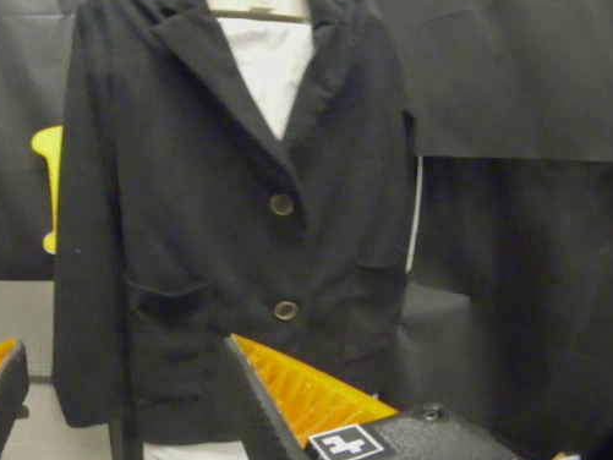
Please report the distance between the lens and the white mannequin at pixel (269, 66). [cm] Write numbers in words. forty centimetres
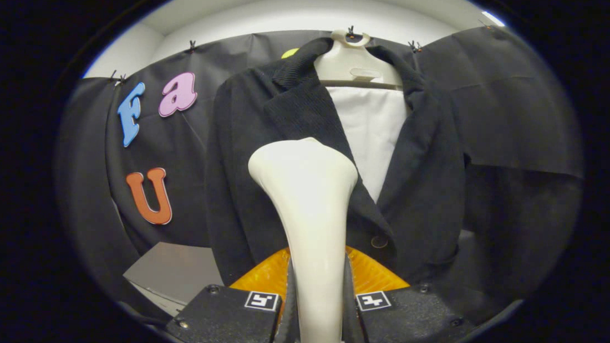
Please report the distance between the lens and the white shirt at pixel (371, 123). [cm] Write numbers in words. twenty-one centimetres
